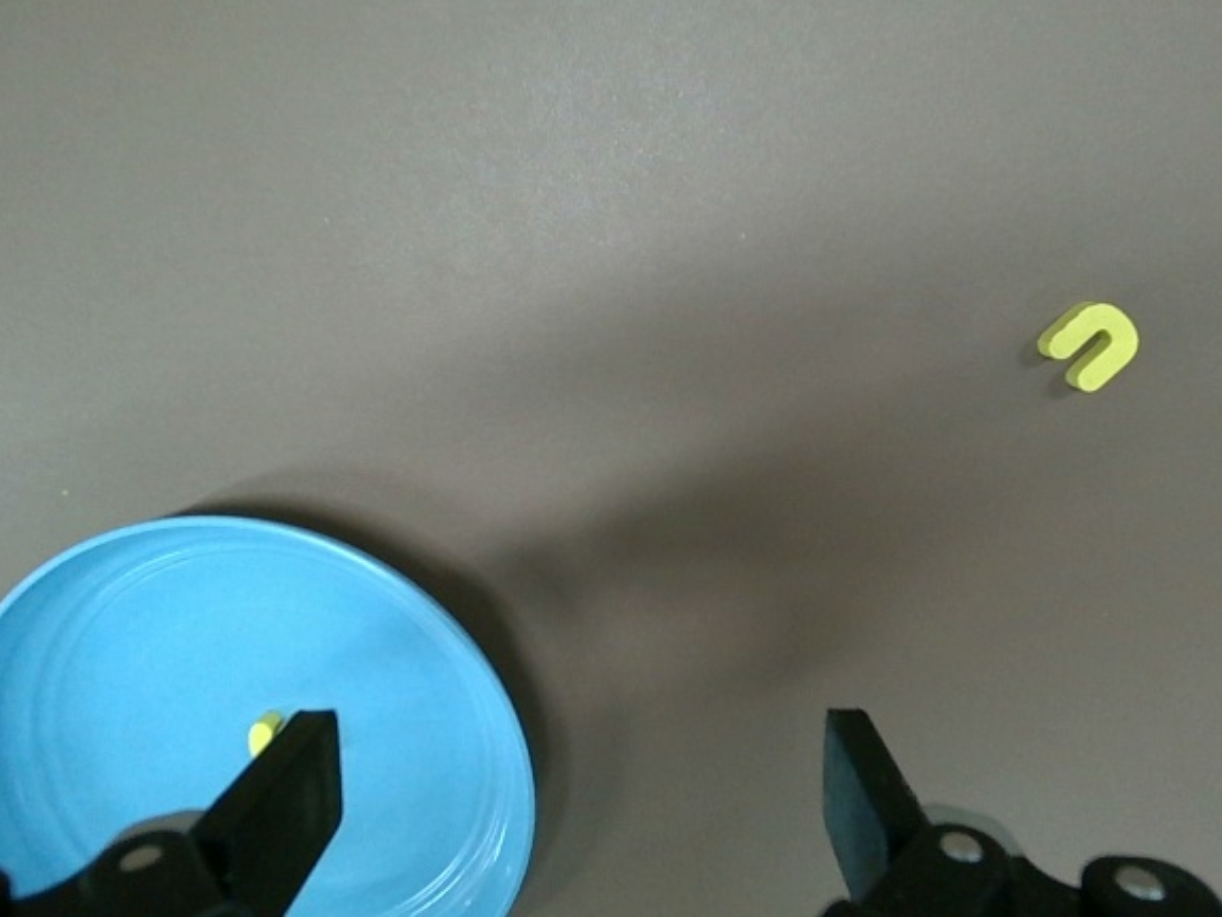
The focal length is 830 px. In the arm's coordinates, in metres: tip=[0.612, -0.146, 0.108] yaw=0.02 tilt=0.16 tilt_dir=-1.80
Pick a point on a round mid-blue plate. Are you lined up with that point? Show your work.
Round mid-blue plate: pixel (117, 678)
Going straight down, the gripper lands at: (618, 518)
Gap right in the image ≈ -0.180 m
Gap up in the image ≈ -0.055 m
Image right, in the arm's axes = (cos(yaw), sin(yaw)) = (cos(0.02), sin(0.02)) = (1.000, 0.020)
Image up, in the arm's axes = (-sin(yaw), cos(yaw)) = (-0.020, 1.000)
Move = gap right × image right + gap up × image up = -0.180 × (1.000, 0.020) + (-0.055) × (-0.020, 1.000) = (-0.179, -0.059) m
Target = tip + move = (0.612, -0.146) + (-0.179, -0.059) = (0.433, -0.205) m
Distance to move = √((-0.179)² + (-0.059)²) = 0.188 m
Lined up (within 0.02 m)? 0.188 ≥ 0.02, so no
